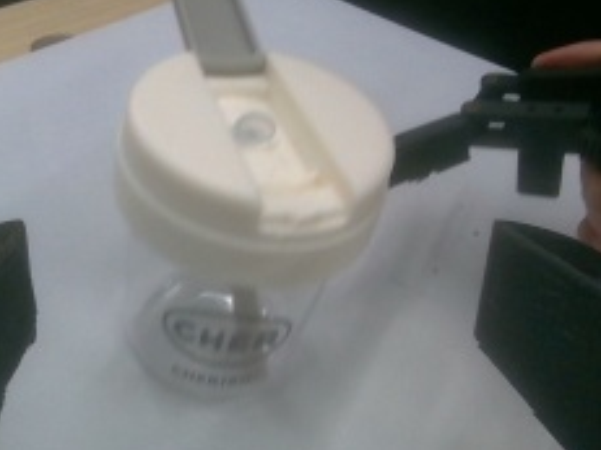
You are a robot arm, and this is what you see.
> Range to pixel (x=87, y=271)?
0.248 metres
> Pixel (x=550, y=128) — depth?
0.254 metres
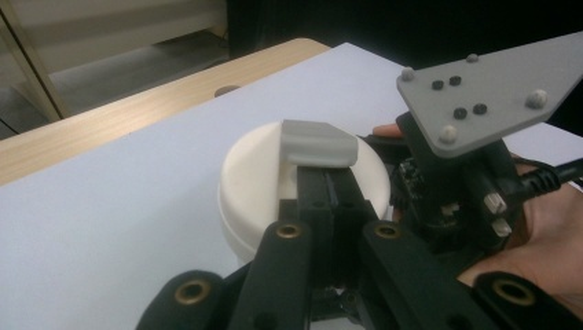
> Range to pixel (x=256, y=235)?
0.094 metres
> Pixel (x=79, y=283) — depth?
0.207 metres
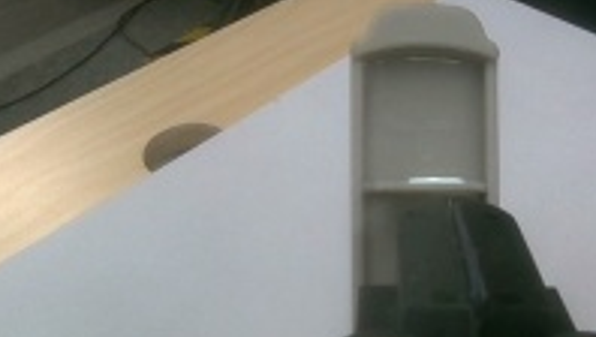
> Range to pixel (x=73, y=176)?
0.358 metres
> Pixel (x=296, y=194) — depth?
0.316 metres
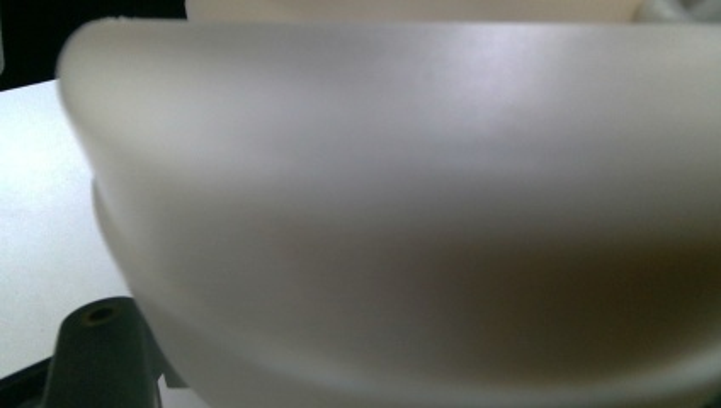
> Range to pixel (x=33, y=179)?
0.217 metres
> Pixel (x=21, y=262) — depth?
0.167 metres
